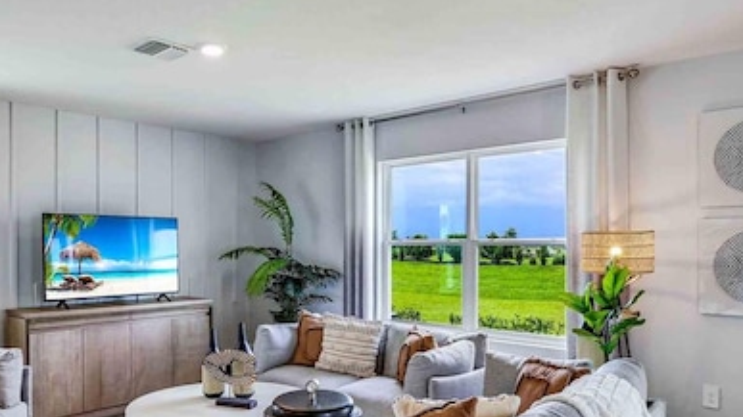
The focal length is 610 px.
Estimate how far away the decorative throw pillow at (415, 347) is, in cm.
396.7
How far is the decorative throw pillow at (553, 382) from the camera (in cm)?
267.0
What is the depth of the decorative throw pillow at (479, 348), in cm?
397.8
